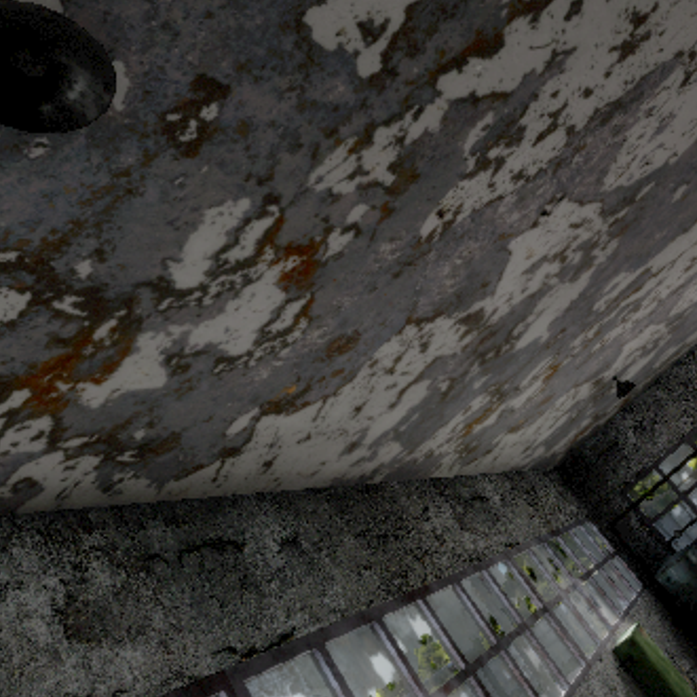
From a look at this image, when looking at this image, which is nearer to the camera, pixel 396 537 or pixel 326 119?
pixel 326 119

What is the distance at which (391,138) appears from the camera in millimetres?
4914

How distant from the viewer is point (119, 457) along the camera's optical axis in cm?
626

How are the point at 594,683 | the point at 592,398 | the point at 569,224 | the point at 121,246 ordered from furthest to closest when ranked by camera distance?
the point at 592,398, the point at 594,683, the point at 569,224, the point at 121,246

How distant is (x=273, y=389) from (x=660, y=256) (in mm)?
7428

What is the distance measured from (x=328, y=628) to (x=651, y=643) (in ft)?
30.8

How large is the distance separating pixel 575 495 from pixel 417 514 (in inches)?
432

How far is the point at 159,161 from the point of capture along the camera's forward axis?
4028 mm

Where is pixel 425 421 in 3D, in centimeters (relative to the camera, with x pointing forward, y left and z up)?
(1027, -121, -109)

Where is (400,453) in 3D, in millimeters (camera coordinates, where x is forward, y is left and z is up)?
(10727, -866, -1627)

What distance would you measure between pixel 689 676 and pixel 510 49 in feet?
53.3

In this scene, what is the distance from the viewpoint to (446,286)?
284 inches

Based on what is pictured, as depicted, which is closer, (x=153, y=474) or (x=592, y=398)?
(x=153, y=474)

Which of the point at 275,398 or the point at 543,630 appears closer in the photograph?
the point at 275,398

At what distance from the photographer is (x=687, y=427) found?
19.6 metres

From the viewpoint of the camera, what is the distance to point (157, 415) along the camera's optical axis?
6.07m

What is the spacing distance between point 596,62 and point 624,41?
31 centimetres

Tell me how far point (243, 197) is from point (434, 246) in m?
2.37

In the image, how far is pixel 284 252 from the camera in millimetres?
5276

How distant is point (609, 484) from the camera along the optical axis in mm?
20568

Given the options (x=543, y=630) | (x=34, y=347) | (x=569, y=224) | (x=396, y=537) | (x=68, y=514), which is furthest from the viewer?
(x=543, y=630)

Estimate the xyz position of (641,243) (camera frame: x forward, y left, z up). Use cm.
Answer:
(976, -449, 161)

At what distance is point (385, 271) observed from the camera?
630 cm
